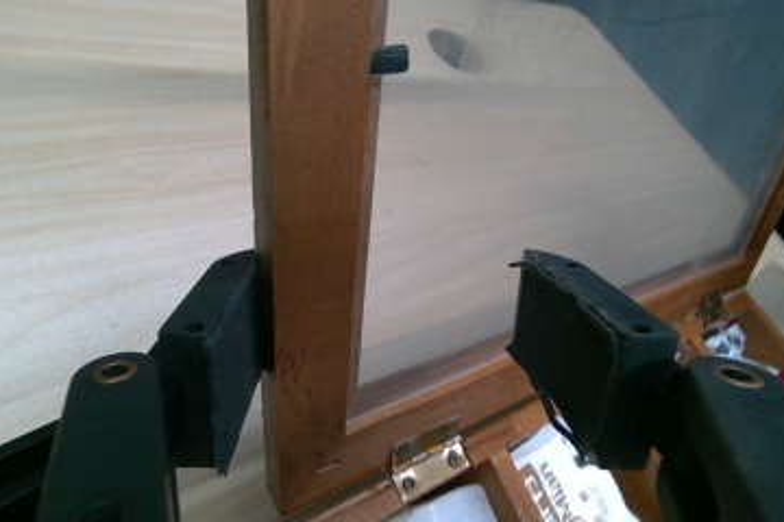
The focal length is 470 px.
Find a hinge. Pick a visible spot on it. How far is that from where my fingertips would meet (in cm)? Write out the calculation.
Where the fingertips would meet: at (395, 292), depth ≈ 11.4 cm
Hinge: at (430, 457), depth ≈ 12.9 cm
Ahead = object depth − fingertip depth = 12.9 − 11.4 = 1.5 cm
Right of the fingertips ≈ 1.1 cm
Down from the fingertips ≈ 4.6 cm
Distance = √(ahead² + right² + down²) = √(1.5² + 1.1² + 4.6²) = 5.0 cm
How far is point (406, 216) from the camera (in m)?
0.245
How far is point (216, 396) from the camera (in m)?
0.070
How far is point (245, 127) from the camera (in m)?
0.235
